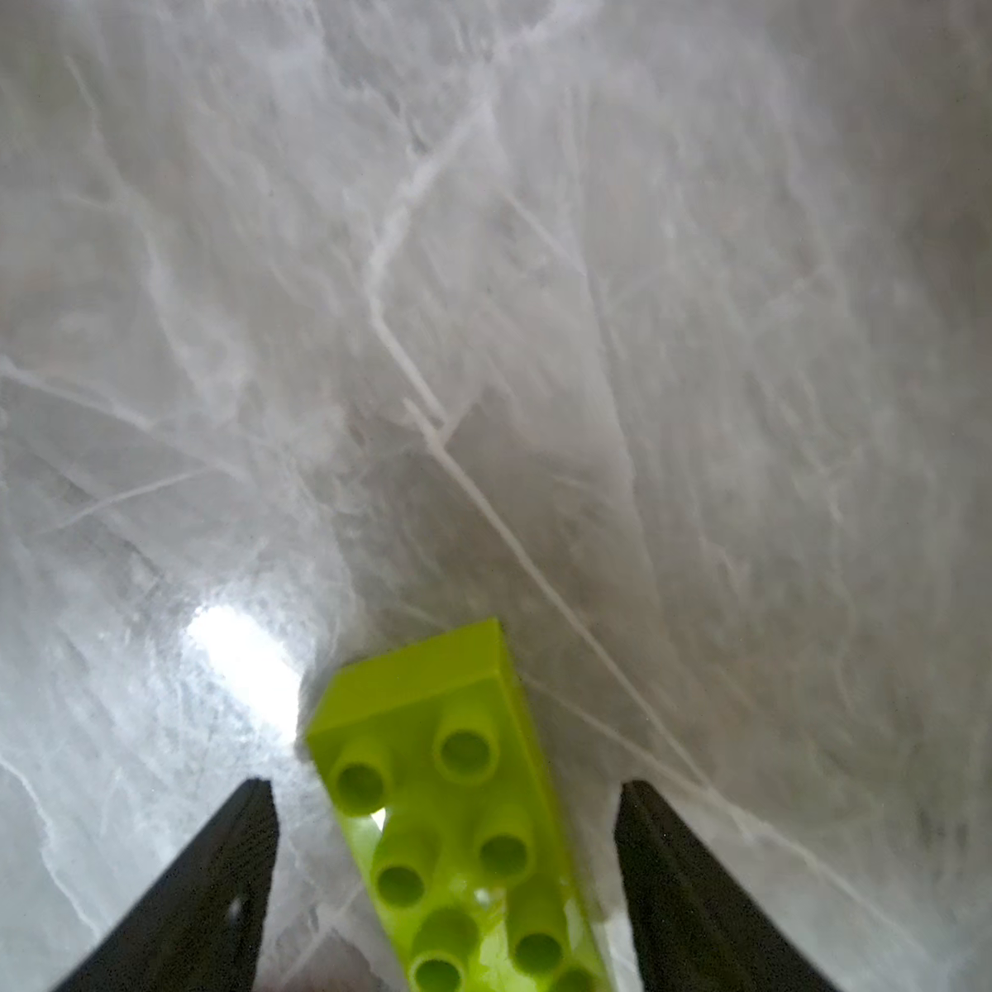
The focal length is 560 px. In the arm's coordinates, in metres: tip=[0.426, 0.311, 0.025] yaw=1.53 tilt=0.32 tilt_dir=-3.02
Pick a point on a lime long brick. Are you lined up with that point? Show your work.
Lime long brick: pixel (452, 824)
Going straight down, the gripper lands at: (447, 812)
Gap right in the image ≈ 0.001 m
Gap up in the image ≈ 0.007 m, after correcting for the viewing angle (in raw pixels, the point is below the landing spot)
Image right, in the arm's axes = (cos(yaw), sin(yaw)) = (cos(1.53), sin(1.53)) = (0.041, 0.999)
Image up, in the arm's axes = (-sin(yaw), cos(yaw)) = (-0.999, 0.041)
Move = gap right × image right + gap up × image up = 0.001 × (0.041, 0.999) + 0.007 × (-0.999, 0.041) = (-0.007, 0.001) m
Target = tip + move = (0.426, 0.311) + (-0.007, 0.001) = (0.419, 0.312) m
Length of the move = √((-0.007)² + 0.001²) = 0.007 m
Lined up (within 0.02 m)? 0.007 < 0.02, so yes
